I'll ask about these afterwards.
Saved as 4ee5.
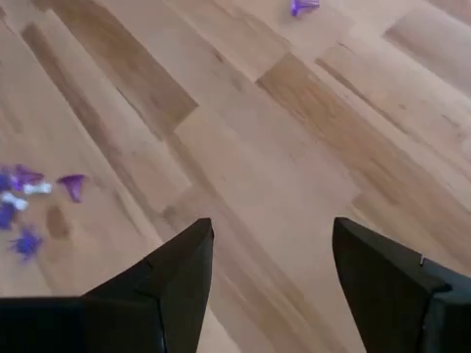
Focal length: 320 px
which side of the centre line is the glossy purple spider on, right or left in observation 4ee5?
left
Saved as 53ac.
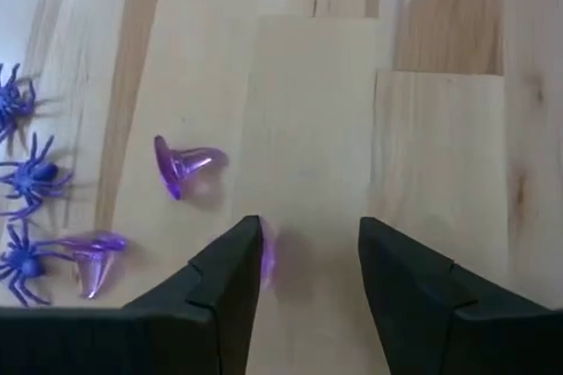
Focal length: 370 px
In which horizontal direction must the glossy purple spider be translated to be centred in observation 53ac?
right
